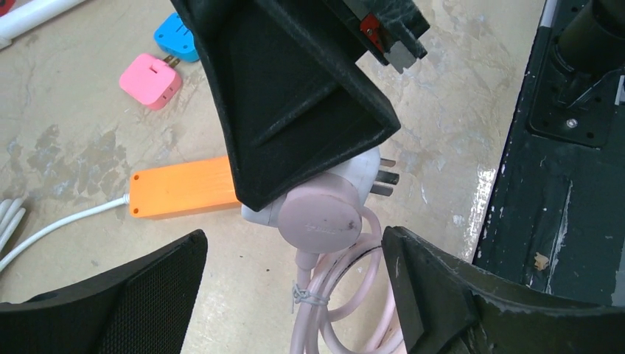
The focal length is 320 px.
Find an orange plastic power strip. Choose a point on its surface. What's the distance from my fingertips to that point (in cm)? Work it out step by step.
Where the fingertips would meet: at (300, 231), depth: about 14.8 cm
Orange plastic power strip: at (187, 188), depth: about 32.2 cm
Forward = object depth - fingertip depth = 32.2 - 14.8 = 17.4 cm
Right of the fingertips: about -12.5 cm
Down from the fingertips: about -1.5 cm
Straight-line distance = sqrt(forward^2 + right^2 + down^2) = sqrt(17.4^2 + (-12.5)^2 + (-1.5)^2) = 21.5 cm
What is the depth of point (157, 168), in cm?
33.2
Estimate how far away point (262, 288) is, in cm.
31.8
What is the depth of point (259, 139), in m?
0.118
